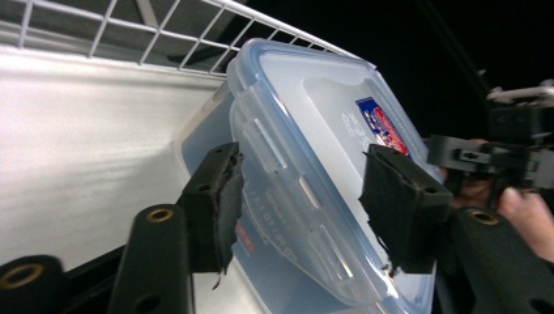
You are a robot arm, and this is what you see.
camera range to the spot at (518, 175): 223 mm
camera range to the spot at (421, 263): 77 mm
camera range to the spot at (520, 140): 259 mm
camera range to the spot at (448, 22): 937 mm
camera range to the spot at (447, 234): 69 mm
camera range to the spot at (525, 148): 225 mm
